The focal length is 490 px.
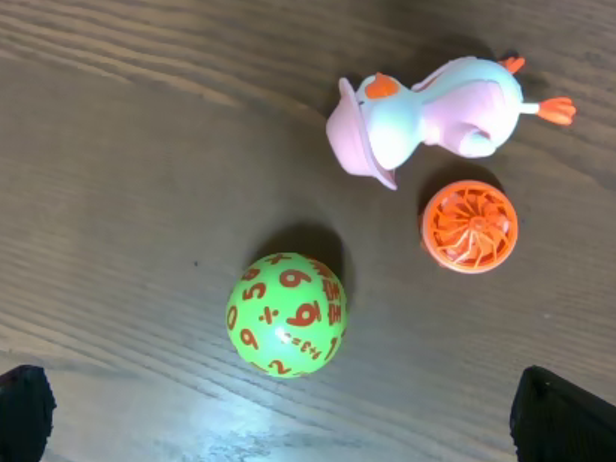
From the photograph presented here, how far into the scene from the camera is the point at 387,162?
0.881ft

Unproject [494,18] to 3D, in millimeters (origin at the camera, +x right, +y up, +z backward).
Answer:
(116, 133, -309)

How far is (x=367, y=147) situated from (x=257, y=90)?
9.2 centimetres

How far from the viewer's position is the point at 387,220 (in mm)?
304

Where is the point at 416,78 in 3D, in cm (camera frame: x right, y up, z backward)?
(6.7, 9.6, -30.8)

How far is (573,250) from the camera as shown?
30.2 cm

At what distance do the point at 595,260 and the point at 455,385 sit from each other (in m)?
0.11

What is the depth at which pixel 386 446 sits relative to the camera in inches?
11.72

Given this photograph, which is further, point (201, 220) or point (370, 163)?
point (201, 220)

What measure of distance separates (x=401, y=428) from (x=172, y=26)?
29.3 centimetres

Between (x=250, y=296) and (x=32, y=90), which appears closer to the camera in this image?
(x=250, y=296)

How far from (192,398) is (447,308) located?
6.57 inches

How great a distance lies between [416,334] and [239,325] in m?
0.12

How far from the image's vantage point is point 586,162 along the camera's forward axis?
0.30 m

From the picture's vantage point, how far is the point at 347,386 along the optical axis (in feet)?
0.98

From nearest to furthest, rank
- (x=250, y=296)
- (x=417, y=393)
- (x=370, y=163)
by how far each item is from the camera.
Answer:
(x=250, y=296)
(x=370, y=163)
(x=417, y=393)

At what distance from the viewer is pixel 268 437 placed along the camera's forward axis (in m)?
0.30

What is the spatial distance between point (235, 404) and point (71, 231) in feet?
0.50

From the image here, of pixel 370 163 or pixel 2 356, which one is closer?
pixel 370 163

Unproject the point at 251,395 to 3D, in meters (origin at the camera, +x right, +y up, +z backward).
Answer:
(-0.035, -0.102, -0.300)

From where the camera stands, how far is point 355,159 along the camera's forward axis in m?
0.27

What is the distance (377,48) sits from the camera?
1.015 ft

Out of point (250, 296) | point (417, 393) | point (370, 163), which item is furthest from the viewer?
point (417, 393)
